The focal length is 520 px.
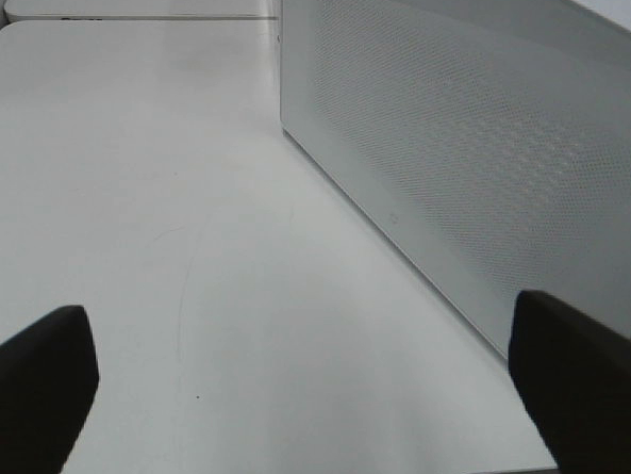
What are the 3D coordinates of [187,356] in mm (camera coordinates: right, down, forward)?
(-93, 86, 385)

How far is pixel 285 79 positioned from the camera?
48.9 centimetres

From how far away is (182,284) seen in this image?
0.422m

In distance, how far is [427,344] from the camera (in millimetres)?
401

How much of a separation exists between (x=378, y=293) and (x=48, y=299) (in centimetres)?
25.8

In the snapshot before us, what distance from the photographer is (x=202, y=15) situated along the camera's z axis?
678mm

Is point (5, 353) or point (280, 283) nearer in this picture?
point (5, 353)

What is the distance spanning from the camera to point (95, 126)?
53.6 centimetres

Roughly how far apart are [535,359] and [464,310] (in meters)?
0.307

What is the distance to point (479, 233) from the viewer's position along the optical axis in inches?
13.92

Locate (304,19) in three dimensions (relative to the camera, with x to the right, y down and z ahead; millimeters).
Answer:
(-9, -177, 423)

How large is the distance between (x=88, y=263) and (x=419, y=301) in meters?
0.271

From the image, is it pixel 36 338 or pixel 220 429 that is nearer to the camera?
pixel 36 338

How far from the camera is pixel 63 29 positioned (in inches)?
25.35

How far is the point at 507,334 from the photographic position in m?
0.378

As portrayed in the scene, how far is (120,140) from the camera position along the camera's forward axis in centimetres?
52.4

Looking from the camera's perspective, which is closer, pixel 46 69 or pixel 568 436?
pixel 568 436

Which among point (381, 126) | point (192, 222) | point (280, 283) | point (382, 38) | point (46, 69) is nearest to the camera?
point (382, 38)

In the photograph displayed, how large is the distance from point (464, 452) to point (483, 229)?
0.146 metres

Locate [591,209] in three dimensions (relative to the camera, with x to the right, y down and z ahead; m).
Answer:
(0.141, -0.014, 0.274)

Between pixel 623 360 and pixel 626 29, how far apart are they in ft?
0.615

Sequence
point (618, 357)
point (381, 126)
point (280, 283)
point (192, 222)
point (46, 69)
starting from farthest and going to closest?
point (46, 69) → point (192, 222) → point (280, 283) → point (381, 126) → point (618, 357)

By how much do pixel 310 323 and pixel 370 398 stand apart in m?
0.071
